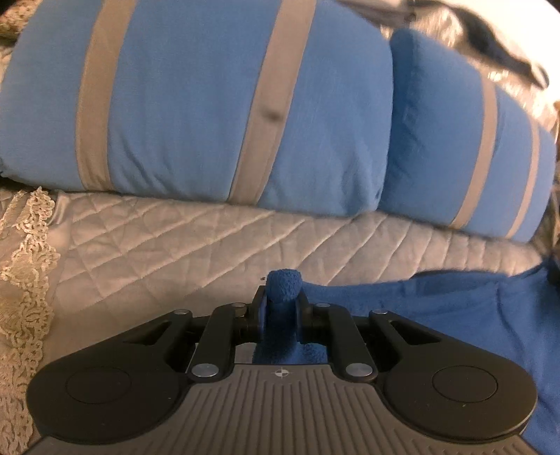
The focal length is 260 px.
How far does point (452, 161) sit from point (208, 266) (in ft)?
1.29

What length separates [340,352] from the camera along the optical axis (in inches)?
2.58

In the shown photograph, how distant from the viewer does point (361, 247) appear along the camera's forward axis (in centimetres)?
33.4

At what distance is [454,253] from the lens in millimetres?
385

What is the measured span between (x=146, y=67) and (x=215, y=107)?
93 millimetres

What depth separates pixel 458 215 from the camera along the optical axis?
39.1 cm

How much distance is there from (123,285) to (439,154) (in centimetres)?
45.3

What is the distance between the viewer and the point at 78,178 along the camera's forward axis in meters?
0.24

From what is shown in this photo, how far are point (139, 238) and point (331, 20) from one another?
357mm

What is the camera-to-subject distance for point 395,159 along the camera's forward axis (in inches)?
13.63

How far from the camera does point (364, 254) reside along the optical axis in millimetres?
326

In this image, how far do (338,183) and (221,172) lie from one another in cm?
14.8

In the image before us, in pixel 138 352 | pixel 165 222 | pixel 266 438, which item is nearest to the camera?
pixel 266 438

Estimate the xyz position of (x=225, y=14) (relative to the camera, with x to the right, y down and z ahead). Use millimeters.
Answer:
(-60, -243, 204)

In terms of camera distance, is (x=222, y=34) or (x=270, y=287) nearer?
(x=270, y=287)

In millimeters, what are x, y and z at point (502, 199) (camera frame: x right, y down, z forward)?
(453, -72, 382)

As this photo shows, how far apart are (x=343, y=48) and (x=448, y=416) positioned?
14.06 inches

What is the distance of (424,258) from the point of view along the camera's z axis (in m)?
0.35

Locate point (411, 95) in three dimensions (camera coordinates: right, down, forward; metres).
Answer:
(0.192, -0.204, 0.306)

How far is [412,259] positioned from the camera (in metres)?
0.34

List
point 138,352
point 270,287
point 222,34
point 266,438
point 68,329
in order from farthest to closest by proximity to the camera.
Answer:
1. point 222,34
2. point 68,329
3. point 270,287
4. point 138,352
5. point 266,438

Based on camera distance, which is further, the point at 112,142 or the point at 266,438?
the point at 112,142
